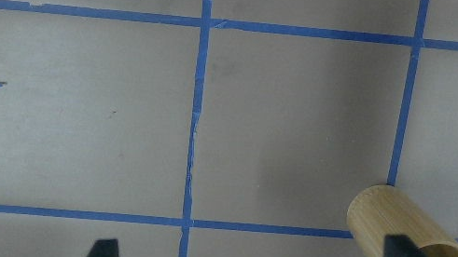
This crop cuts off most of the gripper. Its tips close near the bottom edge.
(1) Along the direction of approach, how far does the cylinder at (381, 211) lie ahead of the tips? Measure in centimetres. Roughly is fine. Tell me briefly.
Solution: Estimated 30 centimeters.
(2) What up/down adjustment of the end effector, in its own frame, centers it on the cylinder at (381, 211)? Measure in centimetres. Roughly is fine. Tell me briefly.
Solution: You'd move 11 centimeters down.
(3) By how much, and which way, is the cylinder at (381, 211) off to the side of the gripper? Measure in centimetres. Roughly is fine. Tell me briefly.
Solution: 16 centimeters right, more or less.
